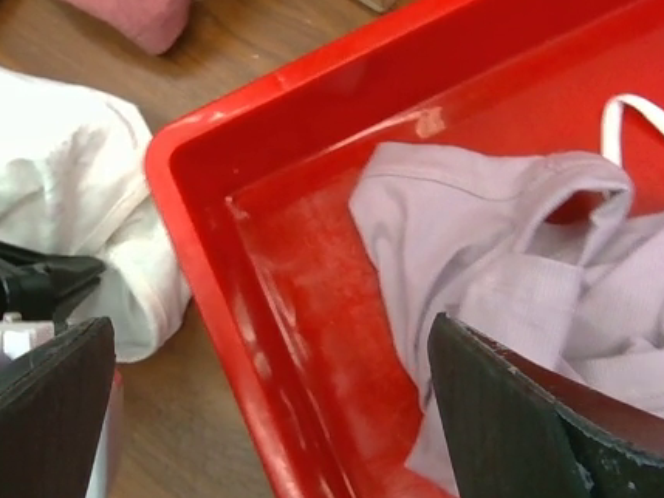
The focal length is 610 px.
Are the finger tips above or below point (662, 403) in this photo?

above

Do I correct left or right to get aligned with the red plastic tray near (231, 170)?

left

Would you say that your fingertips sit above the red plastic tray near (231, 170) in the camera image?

no

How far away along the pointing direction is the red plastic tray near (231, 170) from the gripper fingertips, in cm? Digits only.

16.0

